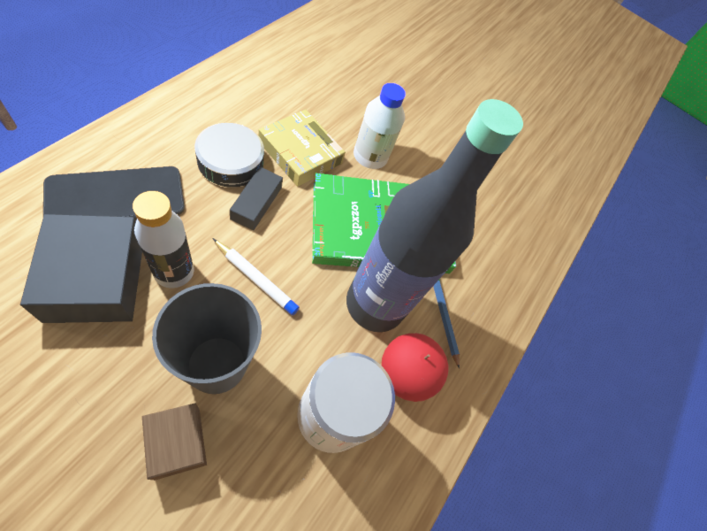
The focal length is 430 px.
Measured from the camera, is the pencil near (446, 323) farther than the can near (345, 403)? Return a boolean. true
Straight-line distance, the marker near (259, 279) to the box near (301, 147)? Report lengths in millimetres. 199 mm
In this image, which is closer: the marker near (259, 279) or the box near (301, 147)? the marker
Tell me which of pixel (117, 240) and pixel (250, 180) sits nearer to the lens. pixel (117, 240)
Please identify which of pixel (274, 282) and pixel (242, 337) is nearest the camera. pixel (242, 337)
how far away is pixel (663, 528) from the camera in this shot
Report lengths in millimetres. 1104 mm
